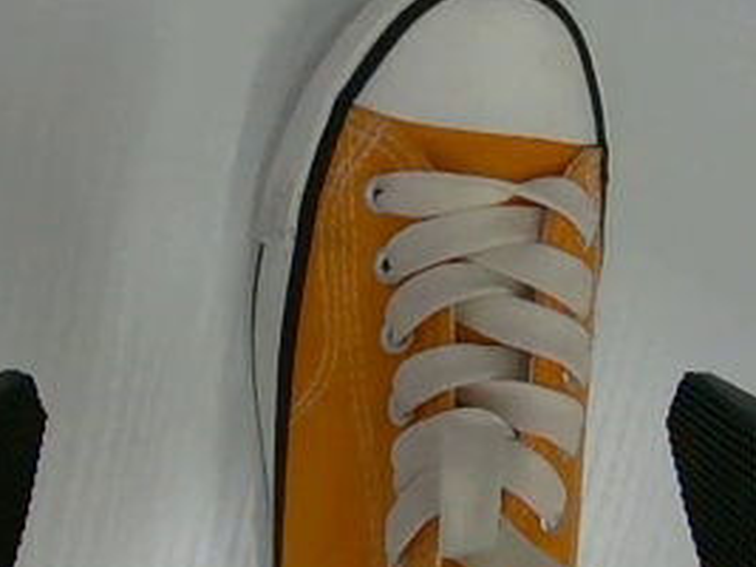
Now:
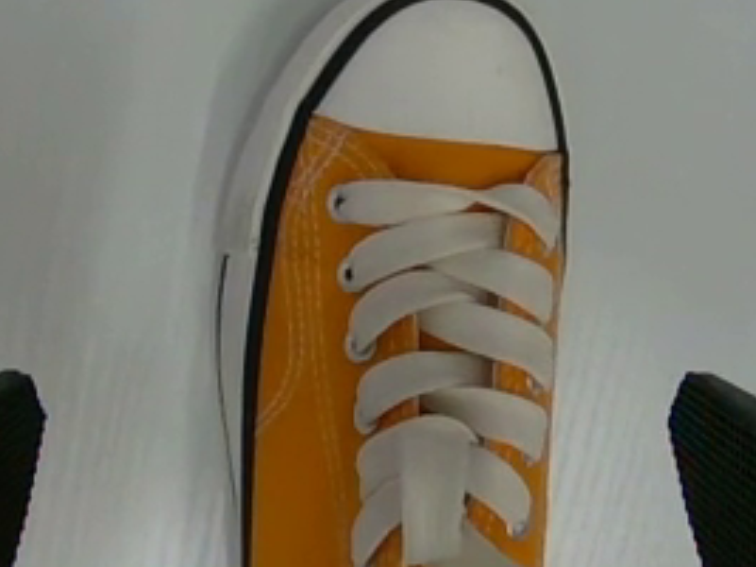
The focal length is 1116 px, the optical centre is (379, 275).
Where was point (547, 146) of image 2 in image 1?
[587, 139]
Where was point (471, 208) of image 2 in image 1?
[510, 201]
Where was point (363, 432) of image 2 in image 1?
[398, 424]
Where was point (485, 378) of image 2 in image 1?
[522, 371]
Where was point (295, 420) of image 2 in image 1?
[329, 411]
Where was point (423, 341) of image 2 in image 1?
[460, 334]
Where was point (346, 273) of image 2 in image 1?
[383, 264]
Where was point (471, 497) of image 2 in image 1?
[507, 491]
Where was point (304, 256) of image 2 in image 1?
[341, 247]
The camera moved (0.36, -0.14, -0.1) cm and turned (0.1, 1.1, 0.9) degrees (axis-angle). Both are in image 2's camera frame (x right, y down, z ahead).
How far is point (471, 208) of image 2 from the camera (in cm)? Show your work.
In image 1: (510, 201)
Lens distortion: small
Without the rotation = (510, 201) rotated by (-0.1, -1.1, -0.9) degrees = (487, 201)
Shift in x = 487 - 471 = 16 px
Pixels from centre = 487 - 379 = 108 px
Depth = (focal length · move right - pixels from centre · move ahead) / shift = (1116 · 0.36 - 108 · (-0.1)) / 16 = (401.76 - (-10.8)) / 16 = 412.56 / 16 = 25.8 cm
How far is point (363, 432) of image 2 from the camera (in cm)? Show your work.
In image 1: (398, 424)
Lens distortion: small
Without the rotation = (398, 424) rotated by (-0.1, -1.1, -0.9) degrees = (379, 426)
Shift in x = 379 - 363 = 16 px
Pixels from centre = 379 - 379 = 0 px
Depth = (focal length · move right - pixels from centre · move ahead) / shift = (1116 · 0.36 - 0 · (-0.1)) / 16 = (401.76 - 0) / 16 = 401.76 / 16 = 25.1 cm
